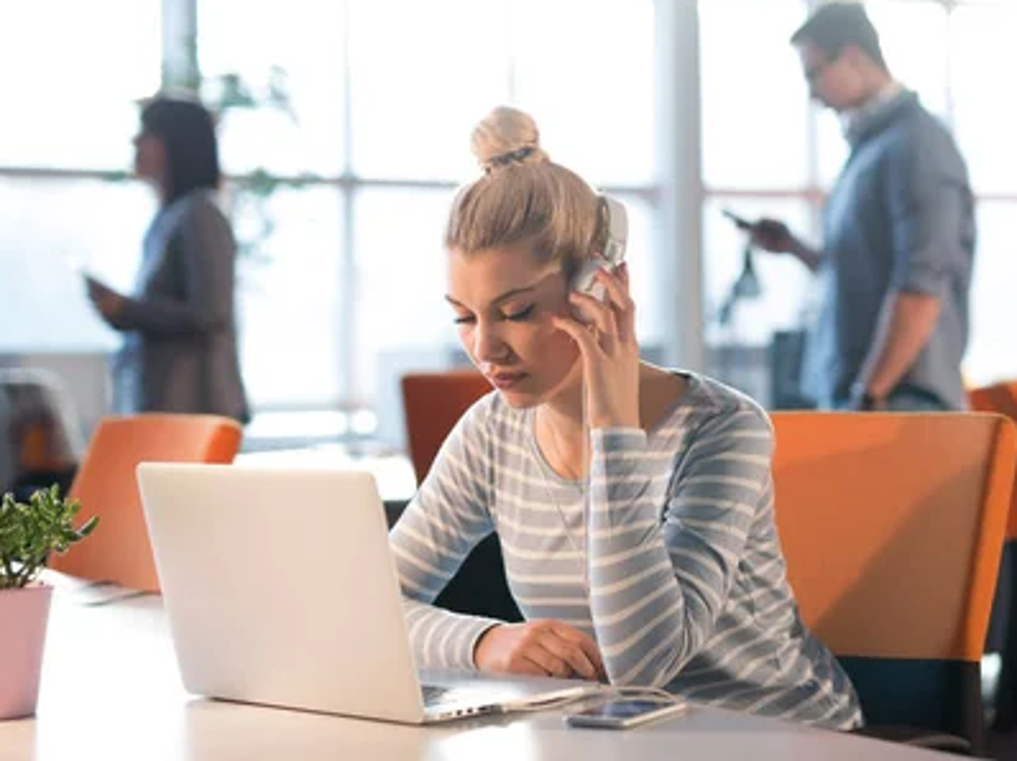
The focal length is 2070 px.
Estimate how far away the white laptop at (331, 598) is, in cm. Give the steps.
Opposite edges: (179, 672), (598, 686)
True span ≈ 32.3 cm
Apparent span = √((598 - 179)² + (686 - 672)²) = 419 px
Distance from the camera = focal length · true span / apparent span = 2070 · 32.3 / 419 = 159.6 cm
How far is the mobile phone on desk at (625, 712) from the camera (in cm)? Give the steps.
Opposite edges: (565, 718), (681, 711)
True span ≈ 8.6 cm
Apparent span = √((681 - 565)² + (718 - 711)²) = 116 px
Distance from the camera = focal length · true span / apparent span = 2070 · 8.6 / 116 = 153.5 cm
